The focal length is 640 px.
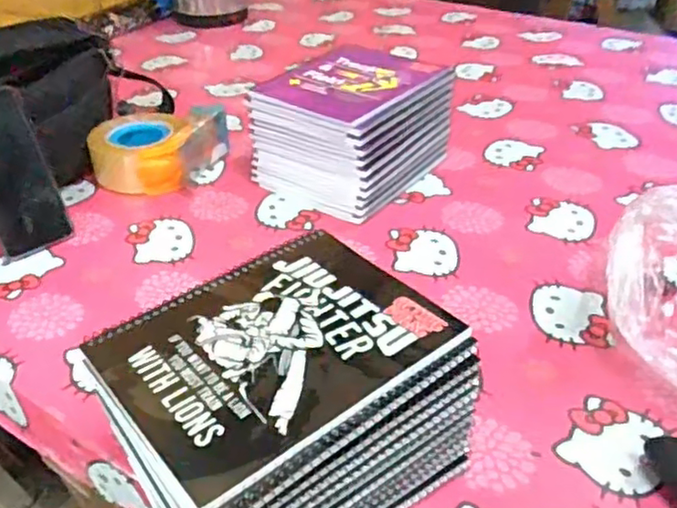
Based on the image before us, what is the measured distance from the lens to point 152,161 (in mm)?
742

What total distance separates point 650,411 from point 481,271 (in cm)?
20.0

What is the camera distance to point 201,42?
48.06 inches

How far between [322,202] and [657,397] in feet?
1.232

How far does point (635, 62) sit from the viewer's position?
1118mm

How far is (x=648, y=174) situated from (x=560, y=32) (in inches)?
22.13

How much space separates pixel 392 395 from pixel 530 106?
718mm

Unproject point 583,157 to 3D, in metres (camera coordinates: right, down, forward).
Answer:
(0.307, -0.121, 0.825)

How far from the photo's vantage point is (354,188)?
67.9 centimetres

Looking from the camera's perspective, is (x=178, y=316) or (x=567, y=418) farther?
(x=567, y=418)

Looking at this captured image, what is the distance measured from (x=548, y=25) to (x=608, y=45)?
13.3cm

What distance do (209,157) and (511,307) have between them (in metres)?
0.417

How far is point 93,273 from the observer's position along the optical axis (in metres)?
0.625

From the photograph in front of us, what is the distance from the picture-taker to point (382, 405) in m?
0.361

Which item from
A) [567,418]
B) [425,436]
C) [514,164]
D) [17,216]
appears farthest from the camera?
[514,164]

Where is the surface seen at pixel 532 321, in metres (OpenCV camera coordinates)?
(0.173, 0.060, 0.582)

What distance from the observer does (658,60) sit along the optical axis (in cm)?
113.0

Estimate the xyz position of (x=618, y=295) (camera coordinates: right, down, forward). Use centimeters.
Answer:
(22.1, 3.3, 51.9)

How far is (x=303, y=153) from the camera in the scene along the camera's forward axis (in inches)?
27.70

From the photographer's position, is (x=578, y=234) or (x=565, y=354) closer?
(x=565, y=354)

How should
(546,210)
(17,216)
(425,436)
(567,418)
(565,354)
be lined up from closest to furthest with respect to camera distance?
1. (425,436)
2. (567,418)
3. (565,354)
4. (17,216)
5. (546,210)

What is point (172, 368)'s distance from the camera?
37.4cm
